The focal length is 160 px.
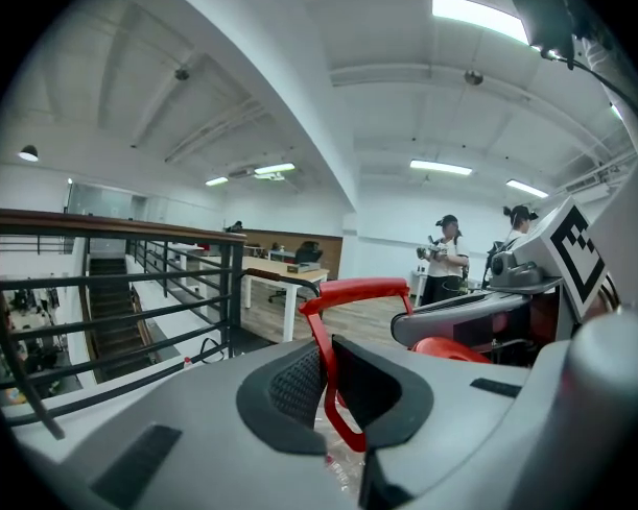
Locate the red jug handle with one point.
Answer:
(362, 292)

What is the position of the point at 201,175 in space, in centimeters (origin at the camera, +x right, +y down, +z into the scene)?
(-457.8, -308.2, 500.7)

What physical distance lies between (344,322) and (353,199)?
281.1 cm

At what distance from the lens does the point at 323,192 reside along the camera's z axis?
4.68 metres

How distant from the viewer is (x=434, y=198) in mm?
3422

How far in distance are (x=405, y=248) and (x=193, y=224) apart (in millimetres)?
7316

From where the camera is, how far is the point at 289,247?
16.716 ft

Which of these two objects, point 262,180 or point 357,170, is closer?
point 357,170

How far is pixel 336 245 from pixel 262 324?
3243 millimetres

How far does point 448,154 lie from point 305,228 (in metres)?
4.18

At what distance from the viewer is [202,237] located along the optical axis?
732 mm

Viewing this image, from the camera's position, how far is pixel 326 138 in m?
1.82

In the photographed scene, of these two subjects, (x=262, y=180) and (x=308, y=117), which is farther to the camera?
(x=262, y=180)

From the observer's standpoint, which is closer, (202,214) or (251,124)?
(251,124)

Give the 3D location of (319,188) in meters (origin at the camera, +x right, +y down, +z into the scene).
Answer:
(-0.008, -2.083, 4.721)

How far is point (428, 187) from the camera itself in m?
3.45

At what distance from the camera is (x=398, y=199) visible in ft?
12.47

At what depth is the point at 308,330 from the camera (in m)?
1.77
